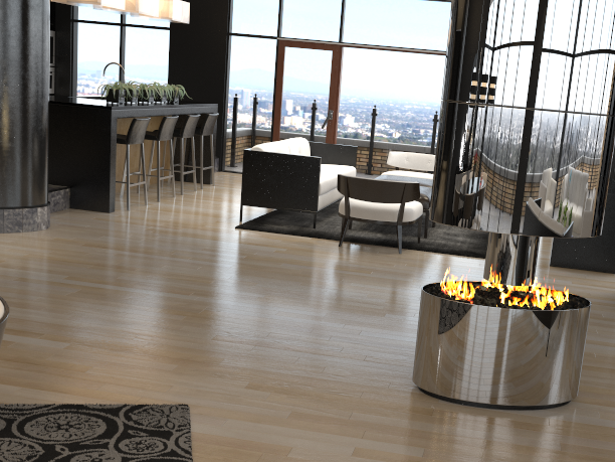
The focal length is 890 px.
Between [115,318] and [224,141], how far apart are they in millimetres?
8369

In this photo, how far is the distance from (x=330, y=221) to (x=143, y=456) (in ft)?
20.6

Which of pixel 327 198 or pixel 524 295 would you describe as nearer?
pixel 524 295

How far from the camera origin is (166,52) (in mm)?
13689

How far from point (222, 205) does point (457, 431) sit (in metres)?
6.61

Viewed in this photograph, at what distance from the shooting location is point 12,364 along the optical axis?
455 cm

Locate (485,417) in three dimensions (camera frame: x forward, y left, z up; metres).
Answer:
(4.24, -0.87, -0.91)

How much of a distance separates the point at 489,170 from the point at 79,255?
4060 millimetres

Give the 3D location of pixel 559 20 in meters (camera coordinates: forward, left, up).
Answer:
(4.01, -1.14, 0.95)

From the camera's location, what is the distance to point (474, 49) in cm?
413

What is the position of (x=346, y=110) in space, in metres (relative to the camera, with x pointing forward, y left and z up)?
(14.99, -0.66, 2.01)

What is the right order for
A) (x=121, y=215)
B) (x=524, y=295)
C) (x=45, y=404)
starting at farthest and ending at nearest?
(x=121, y=215), (x=524, y=295), (x=45, y=404)

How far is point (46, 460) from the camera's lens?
3456mm

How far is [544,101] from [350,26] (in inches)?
362

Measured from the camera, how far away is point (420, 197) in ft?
29.7

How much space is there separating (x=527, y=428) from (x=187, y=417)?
159 centimetres

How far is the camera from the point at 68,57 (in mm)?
13964

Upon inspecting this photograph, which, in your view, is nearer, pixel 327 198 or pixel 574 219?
pixel 574 219

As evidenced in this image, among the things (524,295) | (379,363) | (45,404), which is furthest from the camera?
(379,363)

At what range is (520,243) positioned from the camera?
435 centimetres

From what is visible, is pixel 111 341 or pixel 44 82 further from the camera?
pixel 44 82

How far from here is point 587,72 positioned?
4.08 meters

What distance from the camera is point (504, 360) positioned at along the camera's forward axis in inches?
169
